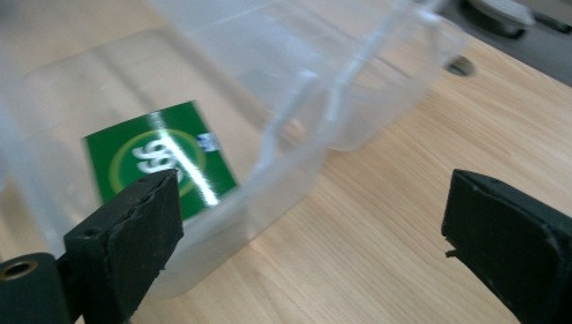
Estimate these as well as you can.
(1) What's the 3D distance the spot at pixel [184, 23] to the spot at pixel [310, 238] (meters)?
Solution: As the crow flies, the spot at pixel [184, 23] to the spot at pixel [310, 238] is 0.328 meters.
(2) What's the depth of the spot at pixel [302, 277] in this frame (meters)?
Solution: The spot at pixel [302, 277] sits 0.224 meters from the camera.
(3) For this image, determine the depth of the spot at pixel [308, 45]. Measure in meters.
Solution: The z-distance from the camera to the spot at pixel [308, 45] is 0.388 meters.
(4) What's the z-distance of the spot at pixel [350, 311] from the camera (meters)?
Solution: The spot at pixel [350, 311] is at a depth of 0.213 meters.
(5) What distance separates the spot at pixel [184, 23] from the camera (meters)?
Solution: The camera sees the spot at pixel [184, 23] at a depth of 0.390 meters.
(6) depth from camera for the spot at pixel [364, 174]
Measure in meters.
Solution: Looking through the camera, the spot at pixel [364, 174] is about 0.282 meters away.
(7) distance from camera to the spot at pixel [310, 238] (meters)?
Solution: The distance from the camera to the spot at pixel [310, 238] is 0.242 meters.
